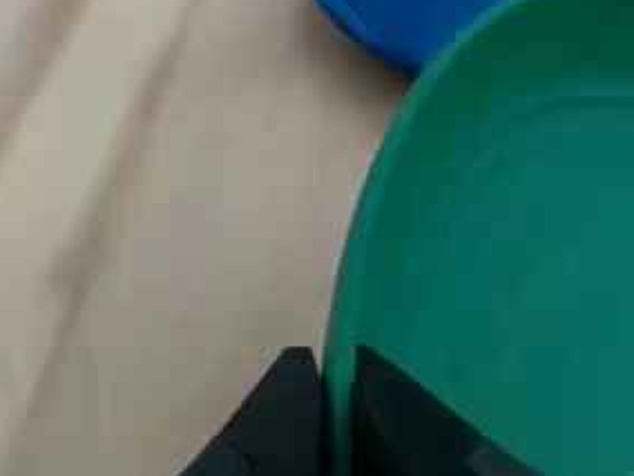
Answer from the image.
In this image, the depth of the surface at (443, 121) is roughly 136 millimetres.
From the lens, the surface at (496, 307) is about 140 millimetres away.
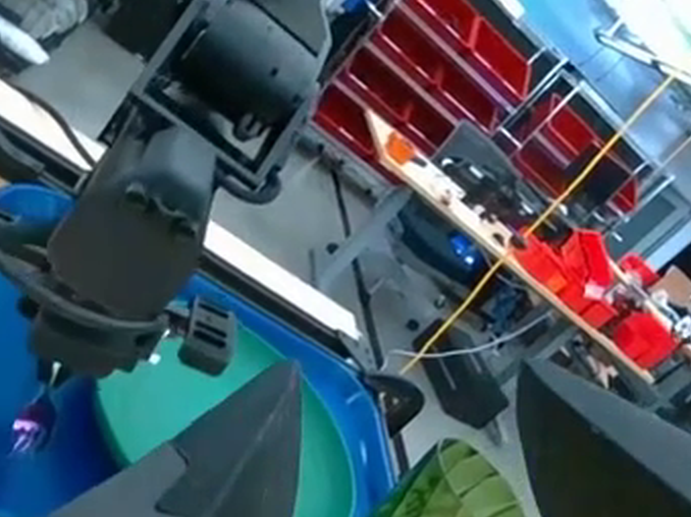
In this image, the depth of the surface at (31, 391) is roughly 444 millimetres.
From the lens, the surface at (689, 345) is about 3095 millimetres away.
